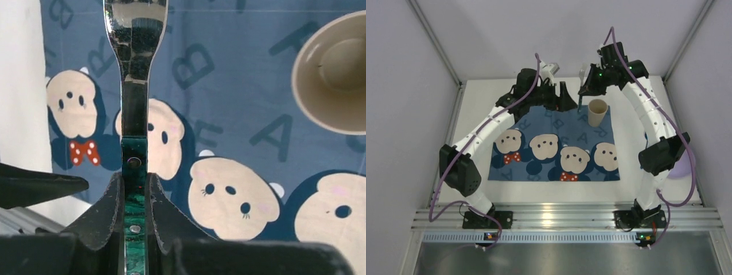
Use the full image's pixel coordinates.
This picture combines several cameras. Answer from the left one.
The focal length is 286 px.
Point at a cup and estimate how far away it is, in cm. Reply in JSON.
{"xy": [340, 72], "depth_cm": 30.7}
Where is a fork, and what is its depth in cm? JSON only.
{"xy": [134, 32], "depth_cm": 11.1}
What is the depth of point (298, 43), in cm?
32.1
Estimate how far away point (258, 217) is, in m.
0.40
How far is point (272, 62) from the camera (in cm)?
34.0
